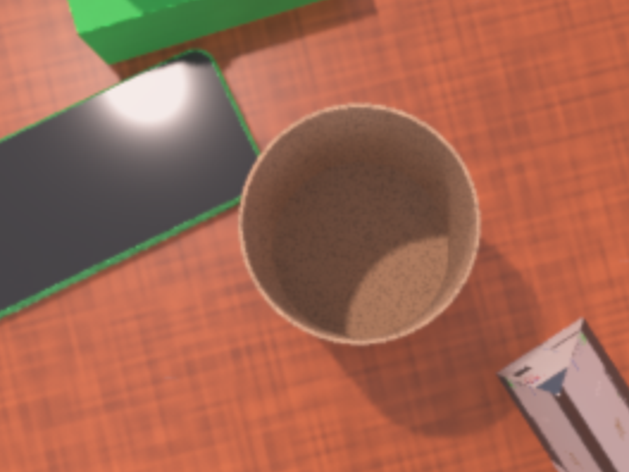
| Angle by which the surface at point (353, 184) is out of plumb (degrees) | 90° |
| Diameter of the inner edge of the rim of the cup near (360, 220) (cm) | 8.4 centimeters |
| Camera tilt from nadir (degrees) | 7° |
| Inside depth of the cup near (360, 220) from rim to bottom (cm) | 10.3 centimeters |
